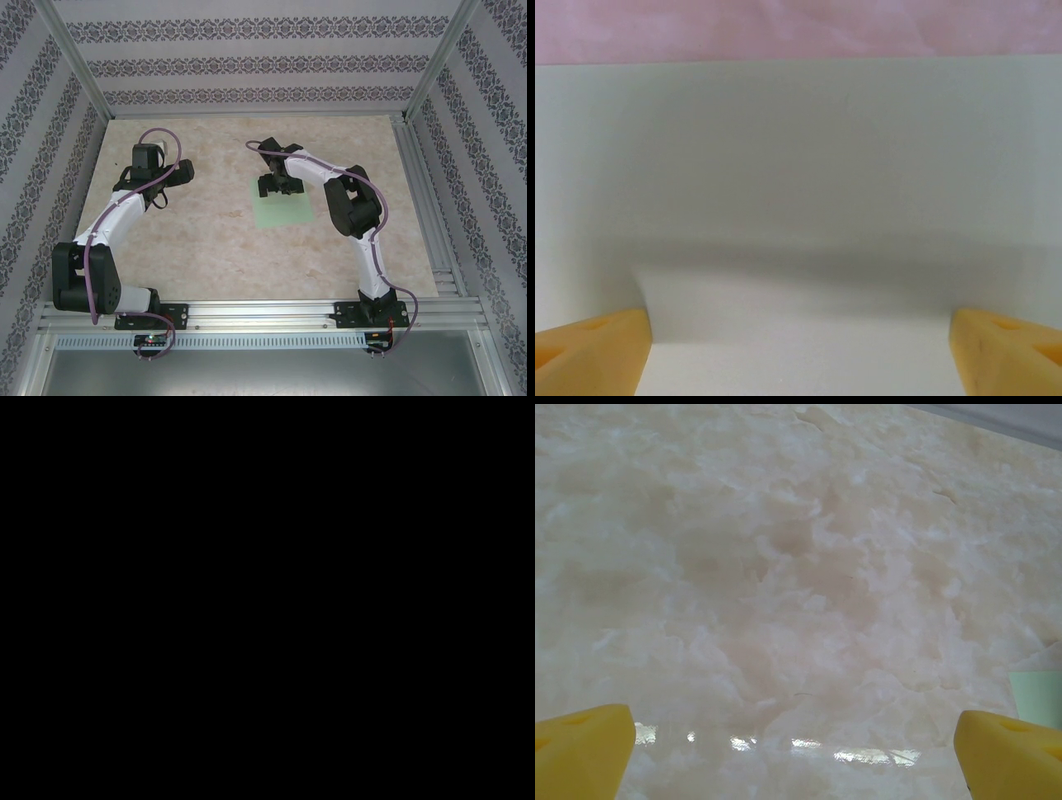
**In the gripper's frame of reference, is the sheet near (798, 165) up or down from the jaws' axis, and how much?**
4.5 cm up.

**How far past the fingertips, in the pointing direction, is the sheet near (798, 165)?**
0.8 cm.

